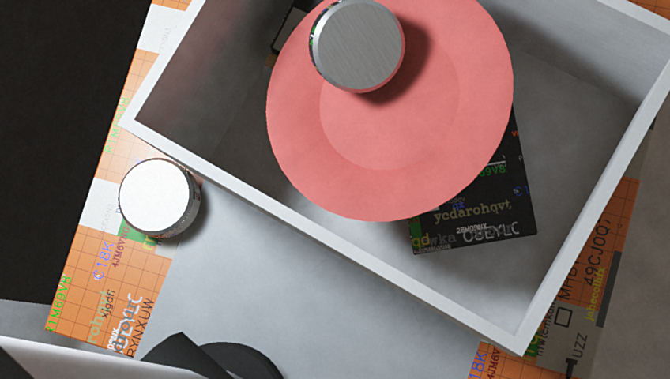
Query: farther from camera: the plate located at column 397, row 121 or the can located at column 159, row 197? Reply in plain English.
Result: As for the plate located at column 397, row 121 and the can located at column 159, row 197, the farther away is the can.
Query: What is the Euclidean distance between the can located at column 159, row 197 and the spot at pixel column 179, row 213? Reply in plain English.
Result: Measured point to point, the can located at column 159, row 197 and the spot at pixel column 179, row 213 are 29mm apart.
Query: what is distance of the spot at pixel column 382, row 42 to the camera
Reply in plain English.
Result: The photo places the spot at pixel column 382, row 42 at a depth of 847mm.
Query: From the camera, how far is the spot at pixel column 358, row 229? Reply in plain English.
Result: The spot at pixel column 358, row 229 appears at a camera distance of 1003mm.
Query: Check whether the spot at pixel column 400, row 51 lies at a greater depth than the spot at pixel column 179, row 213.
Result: no
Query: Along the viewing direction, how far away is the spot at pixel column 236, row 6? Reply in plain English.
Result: The spot at pixel column 236, row 6 lies at roughly 906mm from the camera.
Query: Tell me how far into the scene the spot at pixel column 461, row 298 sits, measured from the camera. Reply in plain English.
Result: The distance between the lens and the spot at pixel column 461, row 298 is 974mm.
